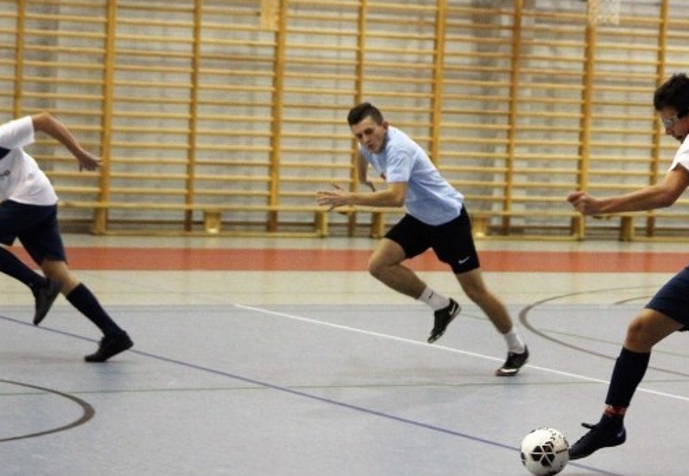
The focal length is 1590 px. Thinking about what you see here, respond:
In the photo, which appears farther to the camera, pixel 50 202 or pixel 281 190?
pixel 281 190

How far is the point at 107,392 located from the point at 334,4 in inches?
418

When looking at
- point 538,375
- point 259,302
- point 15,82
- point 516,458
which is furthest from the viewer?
point 15,82

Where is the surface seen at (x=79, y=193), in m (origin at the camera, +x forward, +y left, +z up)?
(17.94, 2.96, 0.50)

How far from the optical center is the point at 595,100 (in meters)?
19.7

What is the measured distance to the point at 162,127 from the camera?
1811cm

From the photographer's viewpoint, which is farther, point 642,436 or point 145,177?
point 145,177

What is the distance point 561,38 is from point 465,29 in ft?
4.12

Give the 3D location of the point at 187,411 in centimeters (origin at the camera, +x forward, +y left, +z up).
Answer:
(793, 78, -86)

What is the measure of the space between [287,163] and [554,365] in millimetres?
8634

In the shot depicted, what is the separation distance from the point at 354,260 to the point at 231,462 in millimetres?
9571

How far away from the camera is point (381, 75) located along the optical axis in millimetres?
18942

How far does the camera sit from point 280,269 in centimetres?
1521

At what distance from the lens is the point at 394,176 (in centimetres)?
963

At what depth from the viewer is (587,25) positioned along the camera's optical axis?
19.3 metres

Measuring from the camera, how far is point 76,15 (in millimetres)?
17640

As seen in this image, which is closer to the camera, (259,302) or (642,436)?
(642,436)

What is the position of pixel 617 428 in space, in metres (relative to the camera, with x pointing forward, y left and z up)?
(6.88, -1.19, -0.83)

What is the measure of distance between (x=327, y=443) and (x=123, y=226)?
37.1ft

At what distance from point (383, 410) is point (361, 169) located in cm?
271

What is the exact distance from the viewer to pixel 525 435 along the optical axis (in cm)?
760

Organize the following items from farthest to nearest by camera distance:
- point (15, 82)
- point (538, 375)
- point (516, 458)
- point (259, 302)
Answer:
point (15, 82), point (259, 302), point (538, 375), point (516, 458)

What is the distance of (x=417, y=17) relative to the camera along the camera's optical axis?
1897 cm
